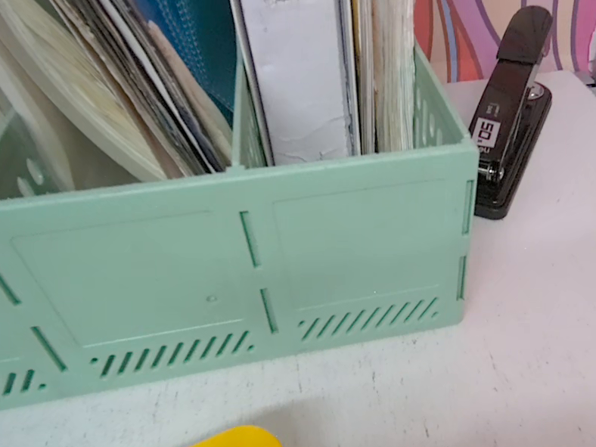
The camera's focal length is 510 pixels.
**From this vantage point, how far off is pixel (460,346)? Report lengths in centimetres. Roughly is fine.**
22 cm

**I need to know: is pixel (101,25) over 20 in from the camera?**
no

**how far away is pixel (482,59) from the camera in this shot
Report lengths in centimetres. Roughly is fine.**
41 cm

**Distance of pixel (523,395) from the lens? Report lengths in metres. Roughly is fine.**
0.20 m

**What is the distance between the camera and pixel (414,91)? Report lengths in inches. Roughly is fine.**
10 in

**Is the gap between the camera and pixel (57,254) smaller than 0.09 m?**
no

